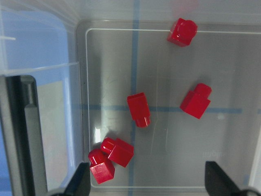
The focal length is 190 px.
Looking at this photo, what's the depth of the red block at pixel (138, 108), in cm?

31.4

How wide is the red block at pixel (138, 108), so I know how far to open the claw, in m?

0.032

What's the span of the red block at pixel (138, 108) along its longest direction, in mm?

58

